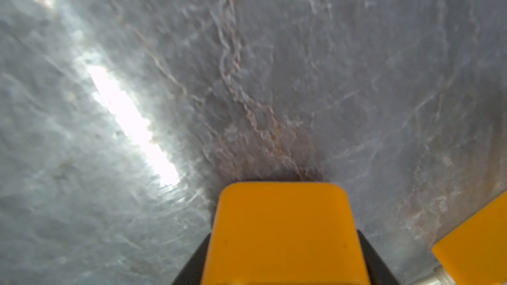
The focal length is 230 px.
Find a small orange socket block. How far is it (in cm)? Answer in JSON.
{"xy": [285, 269], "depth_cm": 6.1}
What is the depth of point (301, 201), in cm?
7.6
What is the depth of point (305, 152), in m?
0.084
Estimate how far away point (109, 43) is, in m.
0.053
